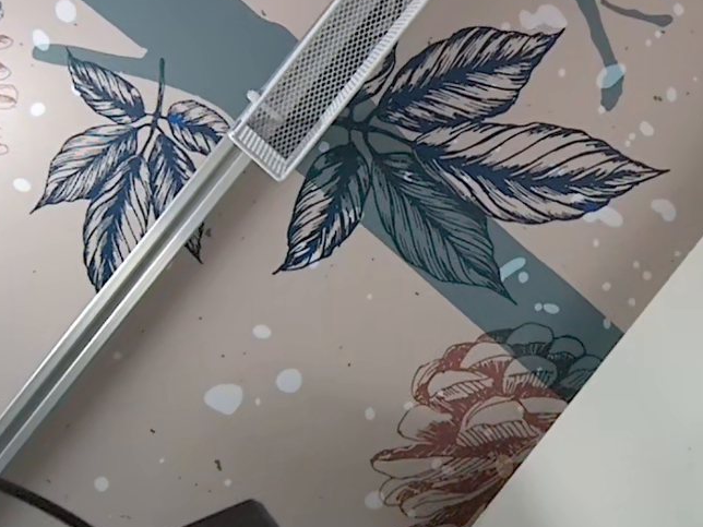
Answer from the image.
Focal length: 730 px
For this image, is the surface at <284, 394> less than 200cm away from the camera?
Yes.
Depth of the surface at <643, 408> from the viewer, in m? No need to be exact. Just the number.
0.55
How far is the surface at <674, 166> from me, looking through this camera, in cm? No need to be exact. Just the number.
67
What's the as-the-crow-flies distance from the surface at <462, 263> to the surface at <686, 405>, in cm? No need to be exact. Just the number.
25
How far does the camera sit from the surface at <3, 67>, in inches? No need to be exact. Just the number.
26
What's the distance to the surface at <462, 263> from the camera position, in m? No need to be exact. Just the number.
0.70
